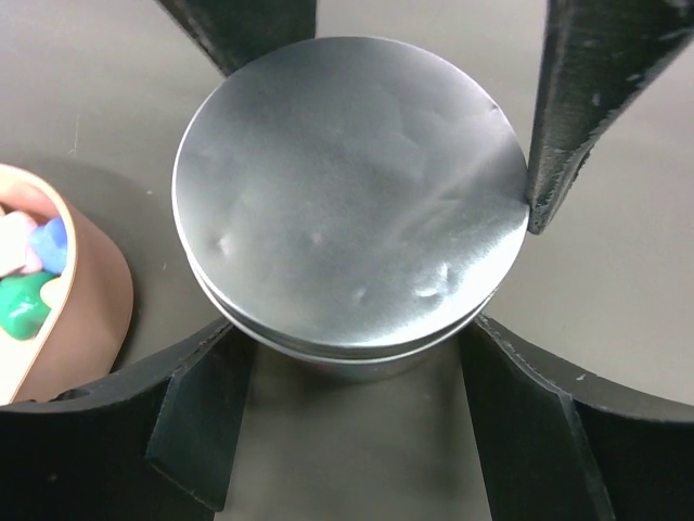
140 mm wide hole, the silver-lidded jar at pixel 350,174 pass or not yes
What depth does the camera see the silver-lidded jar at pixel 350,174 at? Around 9.8 cm.
